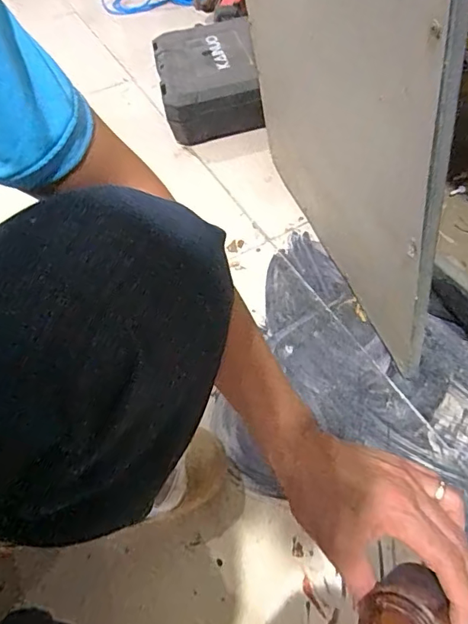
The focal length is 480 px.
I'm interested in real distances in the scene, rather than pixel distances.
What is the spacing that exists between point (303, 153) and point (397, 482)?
482mm

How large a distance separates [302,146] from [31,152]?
458mm

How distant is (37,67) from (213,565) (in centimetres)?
48.3

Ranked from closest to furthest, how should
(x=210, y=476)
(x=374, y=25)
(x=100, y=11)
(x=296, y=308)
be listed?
(x=374, y=25)
(x=210, y=476)
(x=296, y=308)
(x=100, y=11)

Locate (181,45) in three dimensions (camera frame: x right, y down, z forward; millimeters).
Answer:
(-129, -670, 1117)

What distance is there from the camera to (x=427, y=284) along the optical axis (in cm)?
47.4

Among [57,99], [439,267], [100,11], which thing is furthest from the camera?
[100,11]

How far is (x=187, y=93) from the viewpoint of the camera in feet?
3.207

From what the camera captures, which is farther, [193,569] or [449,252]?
[449,252]

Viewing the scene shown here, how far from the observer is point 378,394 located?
0.600m

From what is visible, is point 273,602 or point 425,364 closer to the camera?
point 273,602

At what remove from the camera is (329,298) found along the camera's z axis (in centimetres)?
70.2

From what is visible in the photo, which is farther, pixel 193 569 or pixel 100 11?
pixel 100 11

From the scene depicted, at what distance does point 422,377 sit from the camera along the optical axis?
595mm

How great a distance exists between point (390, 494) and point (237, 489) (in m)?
0.254

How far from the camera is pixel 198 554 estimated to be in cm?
54.9

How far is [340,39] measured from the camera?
407 millimetres

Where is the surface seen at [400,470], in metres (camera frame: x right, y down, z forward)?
(0.126, 0.114, 0.366)

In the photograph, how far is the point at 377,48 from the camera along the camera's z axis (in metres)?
0.351

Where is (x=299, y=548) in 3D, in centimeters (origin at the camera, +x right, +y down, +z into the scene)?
(7.2, 23.2, 52.5)

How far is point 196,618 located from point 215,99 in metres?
0.848

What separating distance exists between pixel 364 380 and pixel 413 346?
0.096 metres

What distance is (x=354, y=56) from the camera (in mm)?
395
